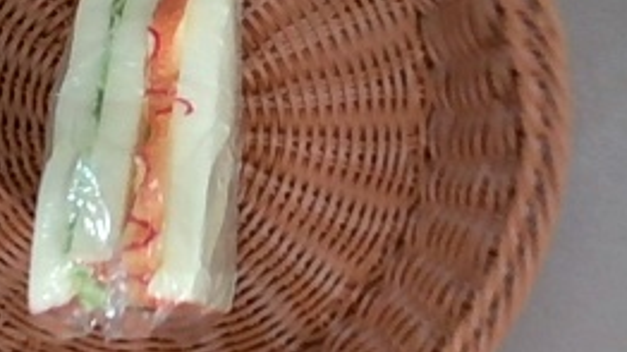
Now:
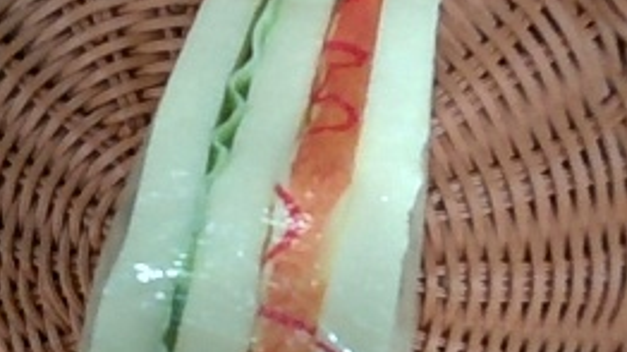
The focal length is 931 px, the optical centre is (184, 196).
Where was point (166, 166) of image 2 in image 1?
[85, 30]
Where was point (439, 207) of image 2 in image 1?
[272, 49]
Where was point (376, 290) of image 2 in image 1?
[206, 66]
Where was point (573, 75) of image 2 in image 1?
out of view
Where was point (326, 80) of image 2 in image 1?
out of view
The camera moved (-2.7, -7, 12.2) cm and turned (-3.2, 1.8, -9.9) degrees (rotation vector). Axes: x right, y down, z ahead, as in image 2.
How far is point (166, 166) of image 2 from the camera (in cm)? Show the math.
Match in image 1: (85, 30)
Lens distortion: small
Corrected for the turn = (85, 30) rotated by (3.2, -1.8, 9.9) degrees = (89, -42)
Parallax in y = -42 - 166 = -208 px
Pixels from centre = -42 - 196 = -238 px
Depth = (focal length * move down - pixels from centre * move ahead) / parallax = (931 * (-7) - (-238) * 12.2) / (-208) = (-6517 - (-2903.6)) / (-208) = -3613.4 / (-208) = 17.4 cm
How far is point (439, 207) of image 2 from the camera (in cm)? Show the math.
Match in image 1: (272, 49)
Lens distortion: small
Corrected for the turn = (272, 49) rotated by (3.2, -1.8, 9.9) degrees = (272, 11)
Parallax in y = 11 - 207 = -196 px
Pixels from centre = 11 - 196 = -185 px
Depth = (focal length * move down - pixels from centre * move ahead) / parallax = (931 * (-7) - (-185) * 12.2) / (-196) = (-6517 - (-2257)) / (-196) = -4260 / (-196) = 21.7 cm
